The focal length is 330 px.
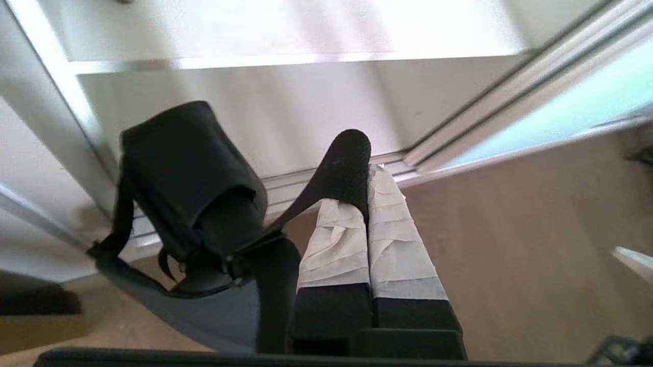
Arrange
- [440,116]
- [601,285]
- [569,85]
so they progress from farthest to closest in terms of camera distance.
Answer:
[601,285], [440,116], [569,85]

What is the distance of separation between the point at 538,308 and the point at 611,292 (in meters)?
0.377

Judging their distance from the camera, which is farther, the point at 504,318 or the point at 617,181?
the point at 617,181

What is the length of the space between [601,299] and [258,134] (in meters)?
1.348

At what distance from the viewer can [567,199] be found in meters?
1.379

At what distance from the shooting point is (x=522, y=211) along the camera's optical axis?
1.277 m

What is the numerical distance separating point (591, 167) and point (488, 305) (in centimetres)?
97.3

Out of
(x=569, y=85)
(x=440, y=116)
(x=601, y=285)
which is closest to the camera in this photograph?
(x=569, y=85)

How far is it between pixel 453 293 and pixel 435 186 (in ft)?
1.205

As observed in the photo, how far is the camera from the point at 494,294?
107.0cm

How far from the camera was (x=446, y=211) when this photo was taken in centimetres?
114.6

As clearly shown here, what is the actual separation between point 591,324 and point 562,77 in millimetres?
984

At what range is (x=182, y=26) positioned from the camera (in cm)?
34.6

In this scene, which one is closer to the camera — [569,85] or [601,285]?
[569,85]

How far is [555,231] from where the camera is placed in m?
1.285

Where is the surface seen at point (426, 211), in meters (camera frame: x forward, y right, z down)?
(1.104, 0.330, 0.078)

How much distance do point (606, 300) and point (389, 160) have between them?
99.8 centimetres

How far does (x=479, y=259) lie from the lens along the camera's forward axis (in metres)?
1.112

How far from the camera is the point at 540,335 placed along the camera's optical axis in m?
1.061

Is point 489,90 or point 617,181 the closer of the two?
point 489,90

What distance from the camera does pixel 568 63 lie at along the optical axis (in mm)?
608

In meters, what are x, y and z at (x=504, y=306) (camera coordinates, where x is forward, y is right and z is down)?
(1.064, 0.574, 0.382)

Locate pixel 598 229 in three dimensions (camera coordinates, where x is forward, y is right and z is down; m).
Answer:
(1.362, 1.125, 0.169)
